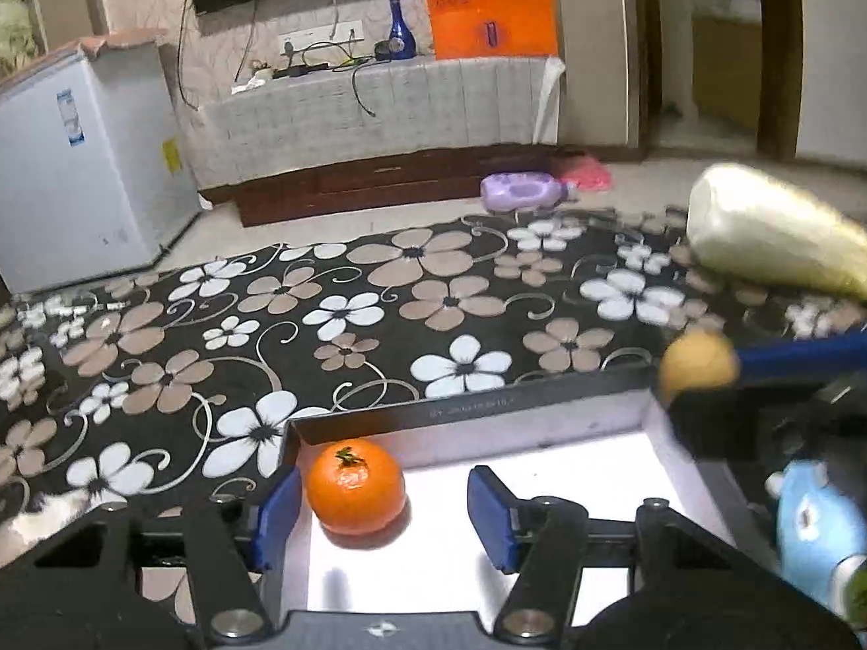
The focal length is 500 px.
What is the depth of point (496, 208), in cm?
153.7
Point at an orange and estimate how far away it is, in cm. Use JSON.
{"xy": [353, 487], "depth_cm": 19.4}
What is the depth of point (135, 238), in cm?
156.5
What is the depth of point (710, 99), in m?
2.42
